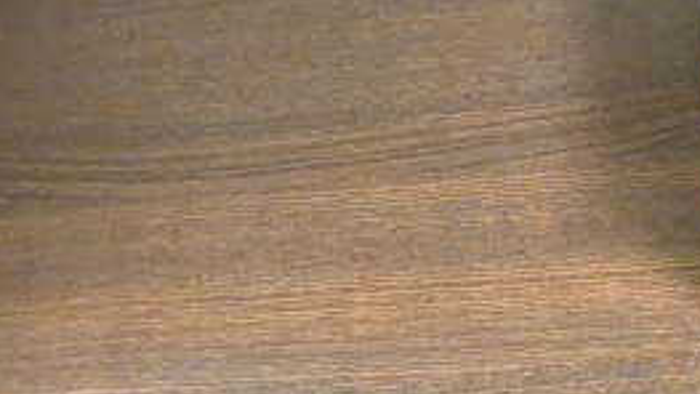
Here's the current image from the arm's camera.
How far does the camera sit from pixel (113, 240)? 0.448 m.
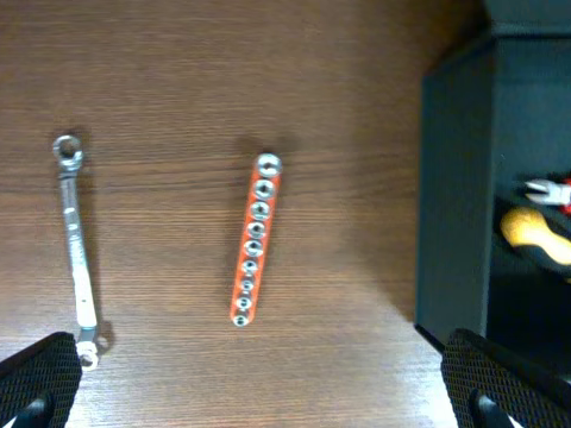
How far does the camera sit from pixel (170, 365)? 0.281 m.
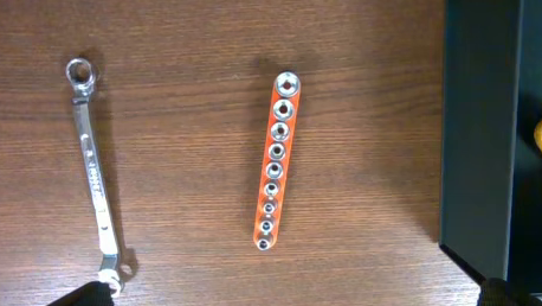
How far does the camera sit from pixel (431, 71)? 0.259 m.
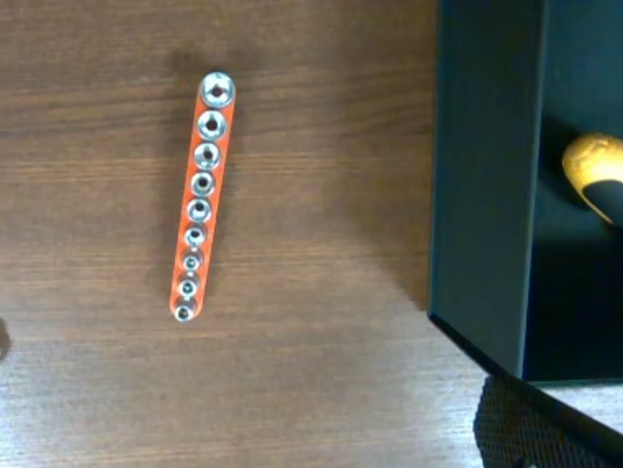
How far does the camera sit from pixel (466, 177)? 0.246 m.
